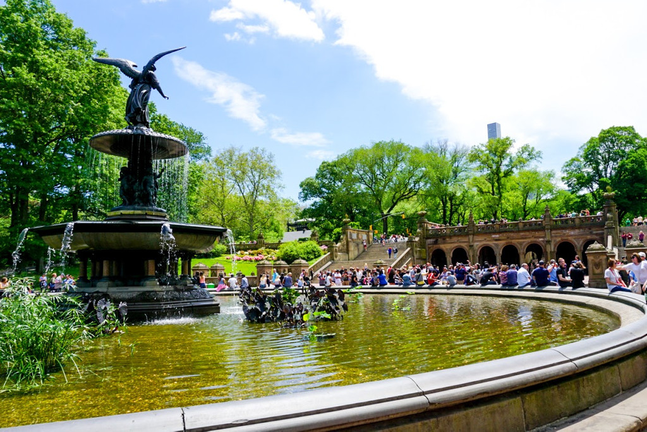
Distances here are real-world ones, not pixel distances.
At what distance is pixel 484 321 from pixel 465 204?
52609 millimetres

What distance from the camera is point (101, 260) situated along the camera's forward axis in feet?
39.7

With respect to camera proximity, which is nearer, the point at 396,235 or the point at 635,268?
the point at 635,268

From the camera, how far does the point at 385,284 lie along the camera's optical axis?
2183 cm

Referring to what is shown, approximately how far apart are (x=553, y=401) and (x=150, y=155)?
503 inches

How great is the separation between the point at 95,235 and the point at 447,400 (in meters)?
10.1

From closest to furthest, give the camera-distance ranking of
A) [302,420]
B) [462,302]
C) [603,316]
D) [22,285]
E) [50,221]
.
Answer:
[302,420], [22,285], [603,316], [462,302], [50,221]

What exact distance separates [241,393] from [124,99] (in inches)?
1355

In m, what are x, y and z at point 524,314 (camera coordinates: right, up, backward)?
(4.52, -2.21, -10.49)

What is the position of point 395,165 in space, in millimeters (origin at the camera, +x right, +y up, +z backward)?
(9458, 6649, -61094)

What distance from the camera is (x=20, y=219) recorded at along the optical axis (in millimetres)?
29109

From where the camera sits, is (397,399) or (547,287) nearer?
(397,399)

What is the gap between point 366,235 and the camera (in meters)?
50.3

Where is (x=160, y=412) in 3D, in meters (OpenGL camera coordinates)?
(-0.91, -1.09, -2.60)

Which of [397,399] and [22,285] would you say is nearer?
[397,399]

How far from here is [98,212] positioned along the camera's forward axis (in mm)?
33438

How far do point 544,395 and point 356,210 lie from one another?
61.2m

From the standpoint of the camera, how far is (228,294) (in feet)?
72.4

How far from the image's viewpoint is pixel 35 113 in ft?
85.5

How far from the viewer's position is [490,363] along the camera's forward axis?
3402 mm

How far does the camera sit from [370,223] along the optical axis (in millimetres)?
62438

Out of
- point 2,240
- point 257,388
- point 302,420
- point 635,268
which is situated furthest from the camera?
point 2,240

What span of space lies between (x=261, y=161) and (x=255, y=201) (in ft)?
16.7
